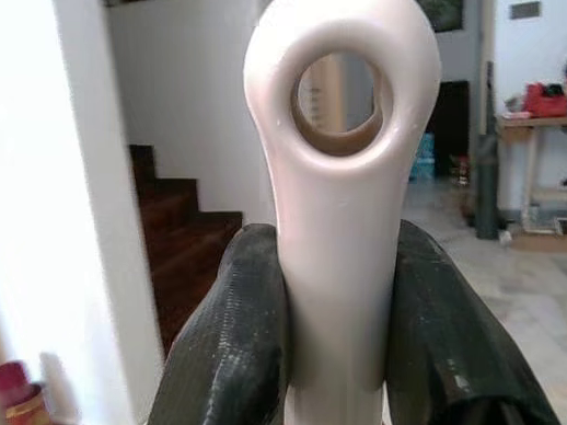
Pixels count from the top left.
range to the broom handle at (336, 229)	2.6 inches
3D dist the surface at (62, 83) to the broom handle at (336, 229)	38.7 inches
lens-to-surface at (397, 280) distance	3.0 inches
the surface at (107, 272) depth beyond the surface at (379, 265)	36.4 inches
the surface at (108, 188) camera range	38.9 inches
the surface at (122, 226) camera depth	40.3 inches
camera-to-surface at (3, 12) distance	36.0 inches
